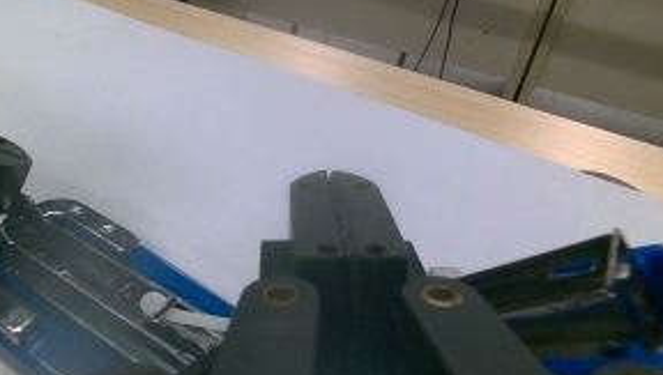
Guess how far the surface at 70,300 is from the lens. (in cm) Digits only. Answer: 14.6
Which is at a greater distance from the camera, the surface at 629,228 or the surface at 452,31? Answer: surface at 452,31
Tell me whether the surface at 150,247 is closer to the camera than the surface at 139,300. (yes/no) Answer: no
